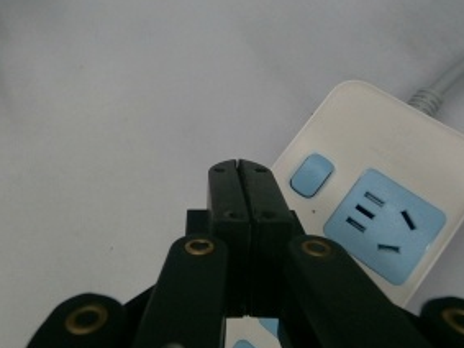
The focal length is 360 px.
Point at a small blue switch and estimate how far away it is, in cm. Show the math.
Position in the image: (312, 173)
Endpoints: (297, 192), (324, 158)
Apparent size = sqrt((324 - 297)^2 + (192 - 158)^2) = 43 px
Actual size: about 1.9 cm
Depth = focal length * actual size / apparent size = 360 * 1.9 / 43 = 15.9 cm
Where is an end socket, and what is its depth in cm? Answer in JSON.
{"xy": [384, 227], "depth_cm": 13.6}
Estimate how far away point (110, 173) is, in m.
0.199
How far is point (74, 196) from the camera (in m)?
0.199
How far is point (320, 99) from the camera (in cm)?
18.7
